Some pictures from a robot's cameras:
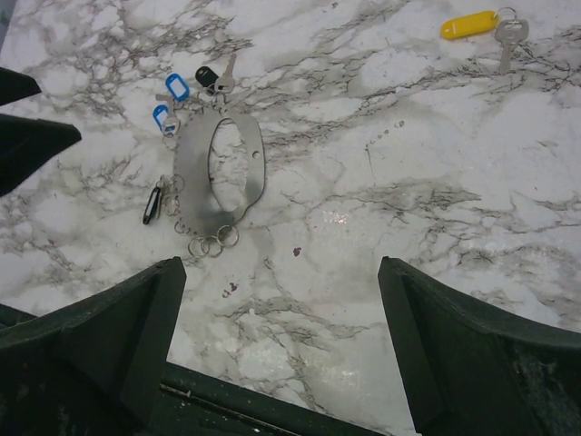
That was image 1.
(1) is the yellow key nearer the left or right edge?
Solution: right
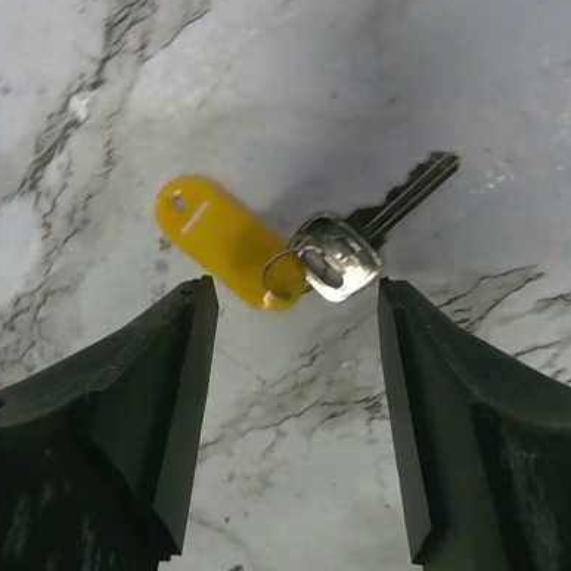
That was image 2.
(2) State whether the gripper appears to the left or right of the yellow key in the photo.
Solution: right
